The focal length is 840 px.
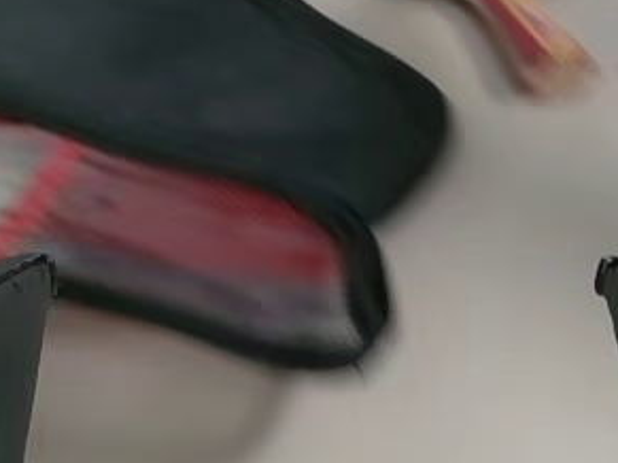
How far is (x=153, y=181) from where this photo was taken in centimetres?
29.7

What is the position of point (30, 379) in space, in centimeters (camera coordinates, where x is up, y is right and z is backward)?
(-1.7, -3.2, -9.6)

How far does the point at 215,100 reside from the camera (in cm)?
36.6

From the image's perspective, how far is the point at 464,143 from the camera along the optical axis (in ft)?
1.185

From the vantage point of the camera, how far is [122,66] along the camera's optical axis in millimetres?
379

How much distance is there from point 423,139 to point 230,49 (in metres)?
0.104

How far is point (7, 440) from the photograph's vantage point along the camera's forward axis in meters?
0.084

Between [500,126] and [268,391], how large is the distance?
0.172 m

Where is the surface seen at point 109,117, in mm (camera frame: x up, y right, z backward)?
(48, -84, -349)

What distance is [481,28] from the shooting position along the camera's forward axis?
42.5cm

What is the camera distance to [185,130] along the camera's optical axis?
1.143 ft

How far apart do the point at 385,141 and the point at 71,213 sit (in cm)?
14.3

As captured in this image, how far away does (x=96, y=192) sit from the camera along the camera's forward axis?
0.927 ft

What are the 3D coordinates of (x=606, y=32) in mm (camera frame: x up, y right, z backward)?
(100, 149, -427)

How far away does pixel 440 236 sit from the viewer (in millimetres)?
319
